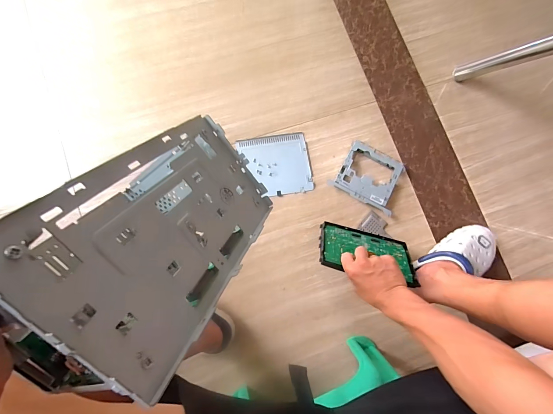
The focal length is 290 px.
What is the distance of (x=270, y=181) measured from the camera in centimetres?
71.2

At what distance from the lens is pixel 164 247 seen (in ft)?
0.601

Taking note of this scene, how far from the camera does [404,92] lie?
2.494 ft

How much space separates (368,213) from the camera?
0.717 m

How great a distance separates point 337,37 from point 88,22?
0.645 metres

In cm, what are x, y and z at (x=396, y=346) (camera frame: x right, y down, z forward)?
(27.9, 32.5, 67.3)

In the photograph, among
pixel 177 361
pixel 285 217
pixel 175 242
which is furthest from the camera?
pixel 285 217

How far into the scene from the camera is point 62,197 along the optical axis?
148 millimetres

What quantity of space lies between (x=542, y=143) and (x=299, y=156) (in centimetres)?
64.4

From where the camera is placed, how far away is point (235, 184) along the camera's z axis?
0.268m

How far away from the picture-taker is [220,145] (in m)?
0.272

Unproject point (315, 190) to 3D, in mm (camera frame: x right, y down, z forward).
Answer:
(97, -42, 715)

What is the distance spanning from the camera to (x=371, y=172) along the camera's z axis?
0.739 m

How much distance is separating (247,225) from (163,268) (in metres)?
0.095

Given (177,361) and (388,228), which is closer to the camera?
(177,361)

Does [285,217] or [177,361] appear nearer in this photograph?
[177,361]

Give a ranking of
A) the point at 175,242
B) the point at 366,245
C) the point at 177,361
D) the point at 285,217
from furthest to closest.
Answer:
the point at 285,217, the point at 366,245, the point at 175,242, the point at 177,361

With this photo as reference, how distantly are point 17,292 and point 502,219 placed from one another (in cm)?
92.4

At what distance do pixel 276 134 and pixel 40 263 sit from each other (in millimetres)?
646

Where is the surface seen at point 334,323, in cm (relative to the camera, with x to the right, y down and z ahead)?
(13.9, 27.6, 68.5)

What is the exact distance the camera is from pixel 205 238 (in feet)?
0.700

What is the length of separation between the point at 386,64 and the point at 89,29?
77.7 centimetres
